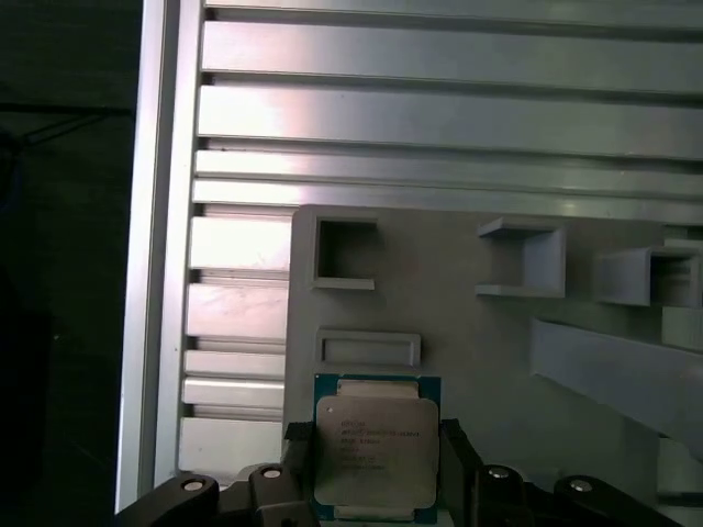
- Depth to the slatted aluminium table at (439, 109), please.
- 26.1 cm
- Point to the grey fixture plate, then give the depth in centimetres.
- (461, 318), 25.1 cm
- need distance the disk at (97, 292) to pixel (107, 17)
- not found
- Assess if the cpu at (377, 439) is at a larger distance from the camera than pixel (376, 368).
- no
